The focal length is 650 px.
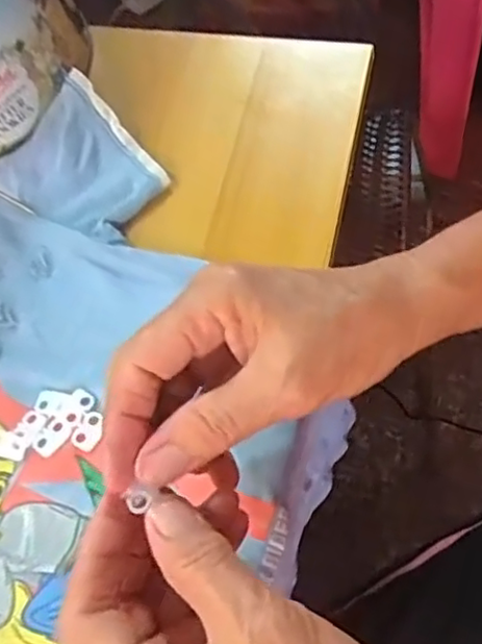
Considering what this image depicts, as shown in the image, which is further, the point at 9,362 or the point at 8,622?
the point at 9,362

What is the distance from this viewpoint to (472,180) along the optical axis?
97.1 cm

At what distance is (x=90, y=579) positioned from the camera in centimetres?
23.2

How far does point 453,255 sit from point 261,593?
15.0 cm

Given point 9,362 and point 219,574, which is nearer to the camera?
point 219,574

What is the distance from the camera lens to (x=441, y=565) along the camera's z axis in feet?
1.414

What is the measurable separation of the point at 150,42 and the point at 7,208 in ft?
0.506

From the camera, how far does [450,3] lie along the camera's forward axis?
80.0 centimetres

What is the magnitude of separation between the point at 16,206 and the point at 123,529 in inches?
9.54

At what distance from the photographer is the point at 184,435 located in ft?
0.799

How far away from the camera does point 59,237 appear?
399 mm

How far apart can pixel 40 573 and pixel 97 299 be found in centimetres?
14.2

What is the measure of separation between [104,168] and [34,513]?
8.12 inches

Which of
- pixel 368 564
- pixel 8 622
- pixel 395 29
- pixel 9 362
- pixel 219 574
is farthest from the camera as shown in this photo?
pixel 395 29

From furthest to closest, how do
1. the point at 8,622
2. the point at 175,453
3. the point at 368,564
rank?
1. the point at 368,564
2. the point at 8,622
3. the point at 175,453

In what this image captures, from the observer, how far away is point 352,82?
428 millimetres

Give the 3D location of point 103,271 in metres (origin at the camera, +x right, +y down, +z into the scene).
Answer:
(-0.073, -0.028, 0.384)

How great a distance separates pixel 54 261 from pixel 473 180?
30.22 inches

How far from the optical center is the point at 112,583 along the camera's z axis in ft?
0.768

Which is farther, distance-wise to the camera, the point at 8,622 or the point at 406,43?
the point at 406,43

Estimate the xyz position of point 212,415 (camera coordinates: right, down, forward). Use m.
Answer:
(-0.008, 0.034, 0.241)

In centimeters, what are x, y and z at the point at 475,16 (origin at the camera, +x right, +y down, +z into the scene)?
(30.1, -39.0, 78.6)

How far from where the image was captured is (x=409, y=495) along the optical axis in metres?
0.810
